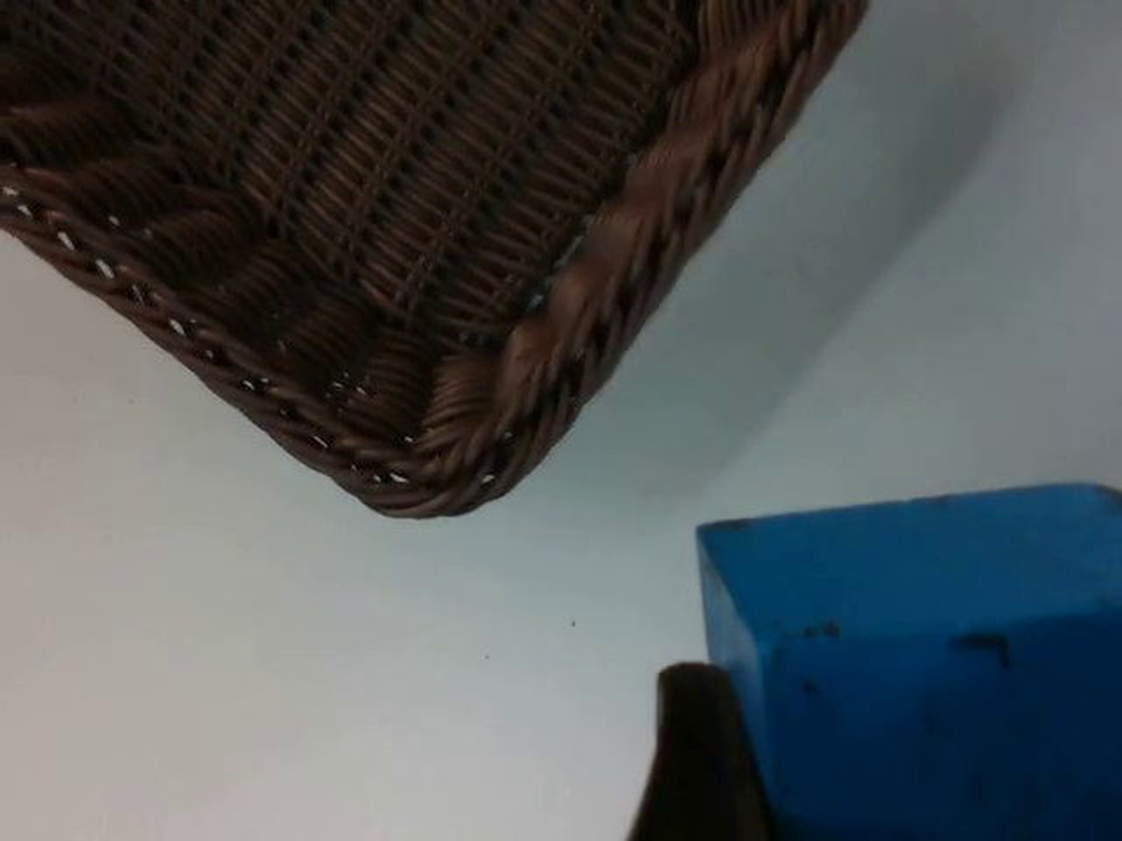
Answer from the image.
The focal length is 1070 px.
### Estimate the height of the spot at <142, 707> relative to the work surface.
Its height is 0.0 centimetres.

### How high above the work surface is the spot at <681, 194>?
Its height is 6.4 centimetres.

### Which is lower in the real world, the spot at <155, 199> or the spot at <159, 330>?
It's the spot at <155, 199>.

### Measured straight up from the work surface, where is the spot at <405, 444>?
It's 5.3 centimetres up.

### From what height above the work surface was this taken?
The camera is at 32.0 centimetres.

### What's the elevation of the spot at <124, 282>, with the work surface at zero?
Its height is 5.9 centimetres.

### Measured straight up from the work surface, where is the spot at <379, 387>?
Its height is 3.9 centimetres.

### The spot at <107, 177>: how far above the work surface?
It's 4.0 centimetres up.

